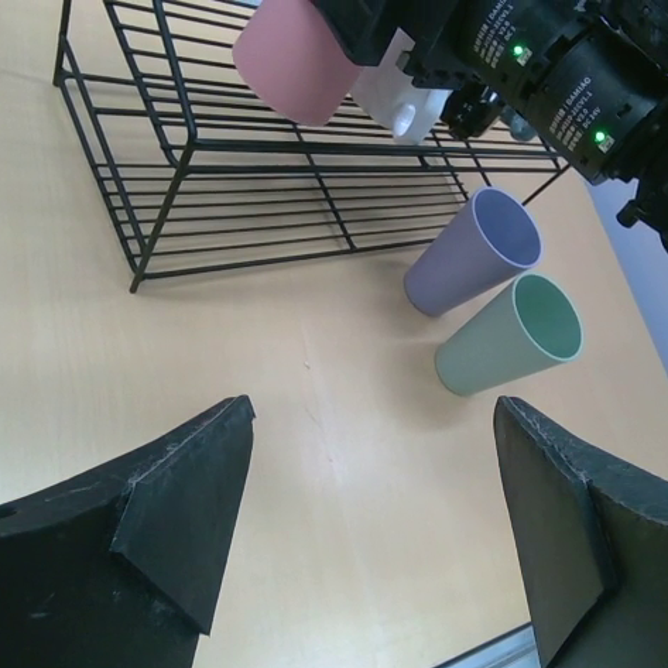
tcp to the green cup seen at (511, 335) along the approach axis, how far Around 0.215 m.
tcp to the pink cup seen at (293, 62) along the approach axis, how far Around 0.257 m.
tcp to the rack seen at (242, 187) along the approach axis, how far Around 0.350 m.
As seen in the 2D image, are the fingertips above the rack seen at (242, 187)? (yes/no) No.
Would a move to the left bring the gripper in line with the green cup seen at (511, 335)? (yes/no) No.
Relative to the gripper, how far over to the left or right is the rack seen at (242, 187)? 0.133 m to the left.
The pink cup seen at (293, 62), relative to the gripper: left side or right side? Left.
